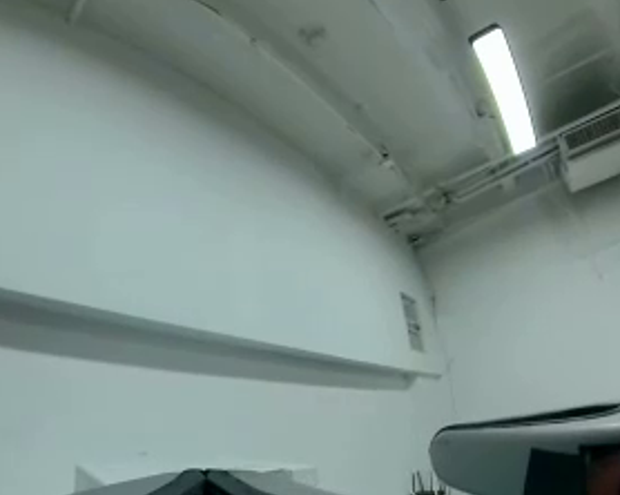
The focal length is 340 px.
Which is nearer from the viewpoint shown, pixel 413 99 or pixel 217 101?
pixel 217 101

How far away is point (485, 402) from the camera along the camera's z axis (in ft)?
10.133

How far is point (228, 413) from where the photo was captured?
1.354m

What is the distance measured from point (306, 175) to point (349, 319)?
1.102 meters

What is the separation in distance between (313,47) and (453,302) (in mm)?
2825

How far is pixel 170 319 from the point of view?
1153 millimetres

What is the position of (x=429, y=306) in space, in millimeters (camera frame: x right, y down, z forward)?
(1314, 611, 3744)

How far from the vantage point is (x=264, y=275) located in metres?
1.708

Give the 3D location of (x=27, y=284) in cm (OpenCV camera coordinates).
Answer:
(-84.0, 8.6, 77.6)

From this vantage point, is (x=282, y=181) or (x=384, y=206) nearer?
(x=282, y=181)

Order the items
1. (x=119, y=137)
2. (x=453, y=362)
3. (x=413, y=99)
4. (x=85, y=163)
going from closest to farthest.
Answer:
1. (x=85, y=163)
2. (x=119, y=137)
3. (x=413, y=99)
4. (x=453, y=362)

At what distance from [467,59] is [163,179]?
217.0 centimetres

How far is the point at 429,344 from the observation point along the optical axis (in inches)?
132.75

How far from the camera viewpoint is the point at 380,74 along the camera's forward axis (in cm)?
243.5

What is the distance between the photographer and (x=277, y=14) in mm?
1911

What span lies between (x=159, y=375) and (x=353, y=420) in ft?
4.763

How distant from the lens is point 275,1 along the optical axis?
72.54 inches

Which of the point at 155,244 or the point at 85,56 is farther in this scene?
the point at 85,56

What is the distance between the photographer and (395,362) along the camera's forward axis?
101.92 inches

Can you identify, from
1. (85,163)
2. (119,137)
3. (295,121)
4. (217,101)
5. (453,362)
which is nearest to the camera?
(85,163)

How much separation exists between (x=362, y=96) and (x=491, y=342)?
100.47 inches

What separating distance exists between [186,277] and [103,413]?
2.067ft

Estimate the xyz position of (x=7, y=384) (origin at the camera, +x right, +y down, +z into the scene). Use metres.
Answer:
(-0.918, 0.411, 0.702)
